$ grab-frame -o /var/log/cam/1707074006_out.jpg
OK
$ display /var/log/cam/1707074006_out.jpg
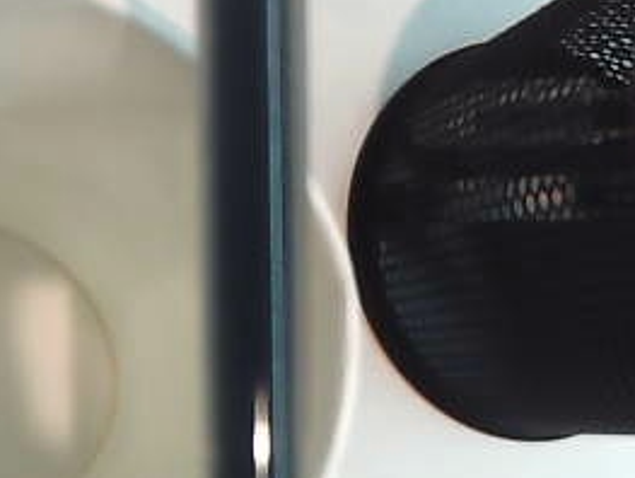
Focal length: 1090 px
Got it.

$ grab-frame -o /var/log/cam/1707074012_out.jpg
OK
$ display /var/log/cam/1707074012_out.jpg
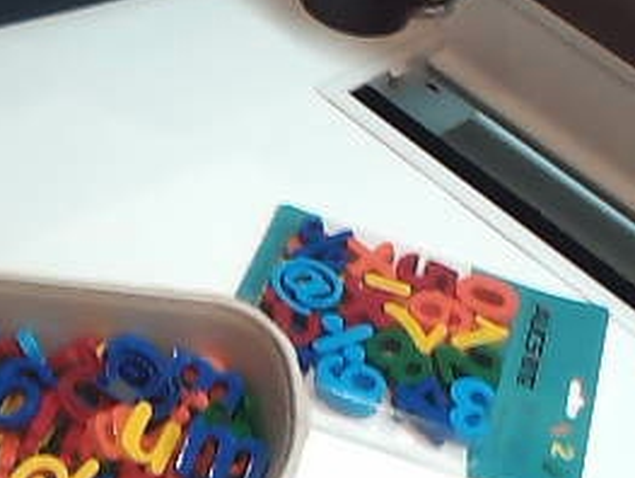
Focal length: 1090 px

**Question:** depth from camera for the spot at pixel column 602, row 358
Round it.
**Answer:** approximately 53 centimetres

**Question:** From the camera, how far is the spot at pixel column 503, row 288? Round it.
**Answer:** approximately 54 centimetres

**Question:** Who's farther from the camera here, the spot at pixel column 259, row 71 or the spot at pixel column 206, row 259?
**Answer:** the spot at pixel column 259, row 71

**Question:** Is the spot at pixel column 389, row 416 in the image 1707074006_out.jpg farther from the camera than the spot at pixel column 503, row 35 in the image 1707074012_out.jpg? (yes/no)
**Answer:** no

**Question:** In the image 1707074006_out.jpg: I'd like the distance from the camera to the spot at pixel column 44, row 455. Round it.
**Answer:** approximately 18 centimetres

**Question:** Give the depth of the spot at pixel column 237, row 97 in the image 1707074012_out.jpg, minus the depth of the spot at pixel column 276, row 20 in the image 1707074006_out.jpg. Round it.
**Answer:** 55 centimetres

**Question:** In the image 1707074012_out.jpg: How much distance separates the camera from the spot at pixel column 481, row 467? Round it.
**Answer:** approximately 47 centimetres

